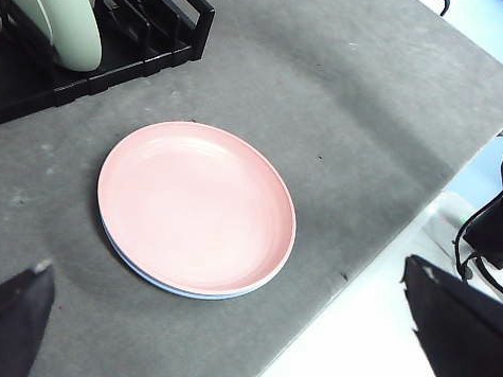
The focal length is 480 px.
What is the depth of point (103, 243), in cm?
45.1
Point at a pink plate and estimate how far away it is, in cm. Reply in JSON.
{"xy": [197, 210], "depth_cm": 49.4}
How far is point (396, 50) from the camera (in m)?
0.82
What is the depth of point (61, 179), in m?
0.48
